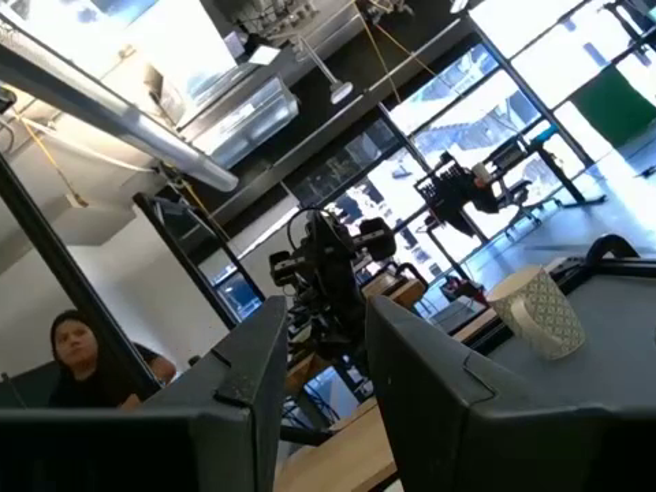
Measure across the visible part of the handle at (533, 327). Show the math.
True size ~ 7.9 cm
Endpoints: (513, 304), (554, 351)
Size in the image = sqrt((554 - 513)**2 + (351 - 304)**2) = 62 px
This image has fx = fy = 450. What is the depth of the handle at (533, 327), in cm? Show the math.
Depth = focal length * true size / size in the image = 450 * 7.9 / 62 = 57.3 cm
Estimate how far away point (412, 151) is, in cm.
428.1
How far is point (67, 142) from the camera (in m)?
2.98
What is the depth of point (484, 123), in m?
4.21
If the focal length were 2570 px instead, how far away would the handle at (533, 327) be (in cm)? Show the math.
Depth = focal length * true size / size in the image = 2570 * 7.9 / 62 = 327.5 cm
